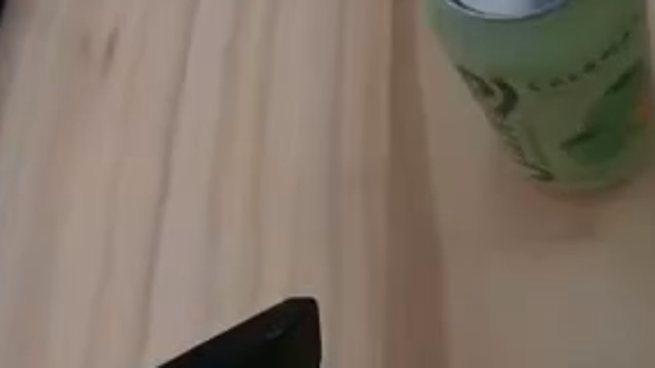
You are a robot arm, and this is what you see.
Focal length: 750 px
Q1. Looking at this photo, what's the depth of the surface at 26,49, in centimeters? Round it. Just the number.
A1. 47

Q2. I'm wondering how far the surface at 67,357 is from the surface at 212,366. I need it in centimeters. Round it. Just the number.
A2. 31

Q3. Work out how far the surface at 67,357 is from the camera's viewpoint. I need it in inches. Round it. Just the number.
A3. 15

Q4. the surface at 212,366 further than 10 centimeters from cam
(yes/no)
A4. No

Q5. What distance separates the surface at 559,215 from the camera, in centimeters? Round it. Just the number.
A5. 29

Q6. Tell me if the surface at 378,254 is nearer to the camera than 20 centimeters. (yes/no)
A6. No

